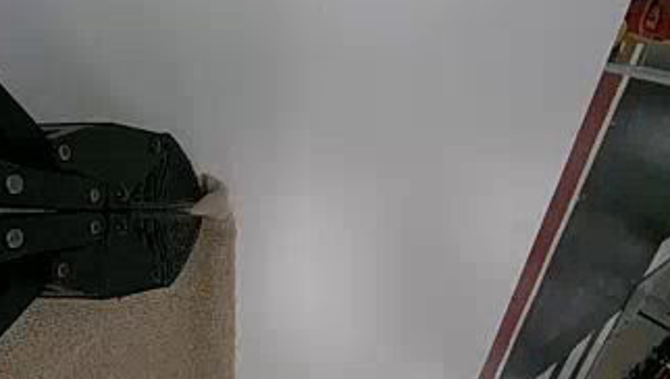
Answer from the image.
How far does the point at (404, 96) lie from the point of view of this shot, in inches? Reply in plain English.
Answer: The estimated depth of the point at (404, 96) from the camera is 10.7 in.
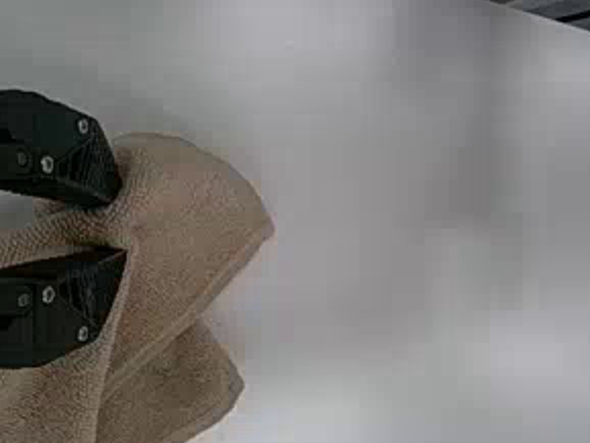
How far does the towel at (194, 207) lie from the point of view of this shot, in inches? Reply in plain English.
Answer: The estimated depth of the towel at (194, 207) from the camera is 9.1 in.
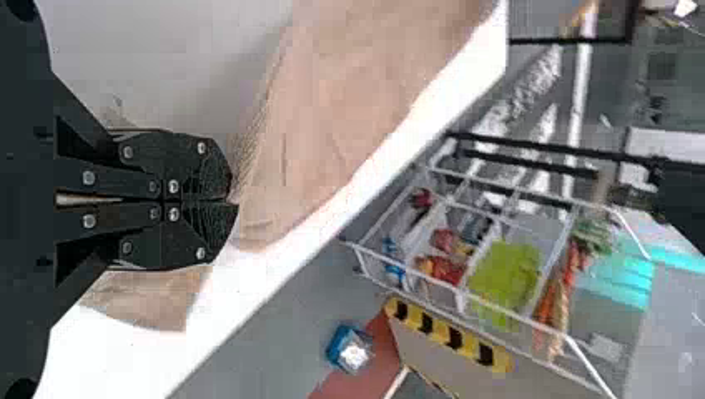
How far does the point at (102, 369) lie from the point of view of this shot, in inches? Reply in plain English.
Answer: The estimated depth of the point at (102, 369) from the camera is 14.2 in.
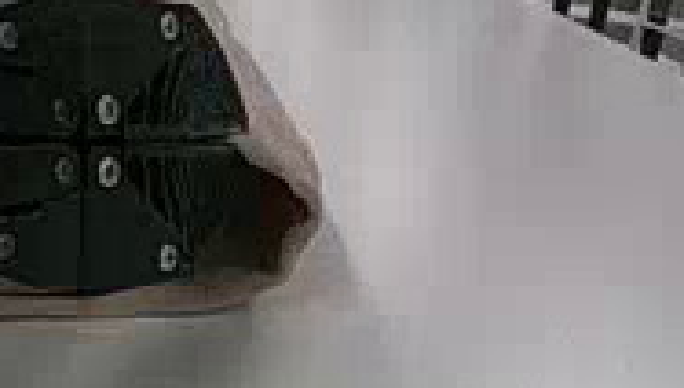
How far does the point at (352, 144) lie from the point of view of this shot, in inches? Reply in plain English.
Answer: The estimated depth of the point at (352, 144) from the camera is 13.6 in.
